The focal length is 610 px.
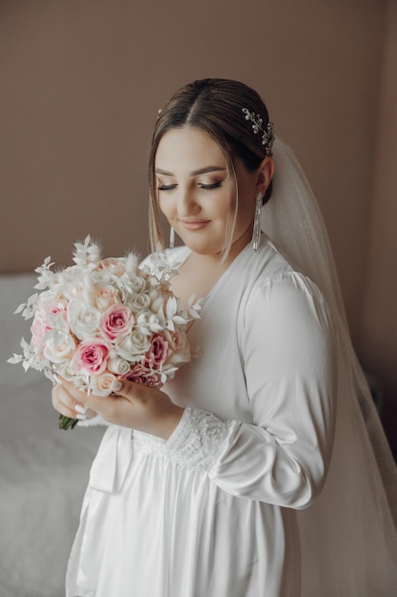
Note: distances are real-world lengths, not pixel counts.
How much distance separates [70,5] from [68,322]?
7.37ft

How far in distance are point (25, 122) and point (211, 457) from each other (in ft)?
7.28

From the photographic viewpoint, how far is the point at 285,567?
52.9 inches

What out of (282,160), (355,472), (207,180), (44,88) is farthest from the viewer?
(44,88)

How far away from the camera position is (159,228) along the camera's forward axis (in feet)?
4.76

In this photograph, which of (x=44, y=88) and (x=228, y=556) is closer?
(x=228, y=556)

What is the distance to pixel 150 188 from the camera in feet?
4.47

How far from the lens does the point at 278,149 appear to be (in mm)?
1443

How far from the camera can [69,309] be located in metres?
1.08

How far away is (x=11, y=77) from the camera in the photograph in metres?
2.81

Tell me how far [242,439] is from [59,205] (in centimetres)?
216

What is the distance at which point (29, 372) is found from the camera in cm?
295

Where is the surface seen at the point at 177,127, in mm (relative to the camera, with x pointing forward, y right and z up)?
(1223, -42, 344)

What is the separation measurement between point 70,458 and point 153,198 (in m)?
1.34

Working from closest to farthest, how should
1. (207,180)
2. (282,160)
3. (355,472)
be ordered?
(207,180) < (282,160) < (355,472)

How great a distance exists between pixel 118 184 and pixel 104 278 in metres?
2.06

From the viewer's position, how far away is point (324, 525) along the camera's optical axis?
1737mm

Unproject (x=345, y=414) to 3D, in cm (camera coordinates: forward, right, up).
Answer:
(167, 40, -32)

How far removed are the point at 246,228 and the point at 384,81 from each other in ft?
8.28

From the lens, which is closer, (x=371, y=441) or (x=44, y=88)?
(x=371, y=441)

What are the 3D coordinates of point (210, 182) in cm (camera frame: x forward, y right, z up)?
(121, 2, 23)

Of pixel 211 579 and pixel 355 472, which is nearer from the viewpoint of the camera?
pixel 211 579

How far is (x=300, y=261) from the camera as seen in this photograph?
1528mm
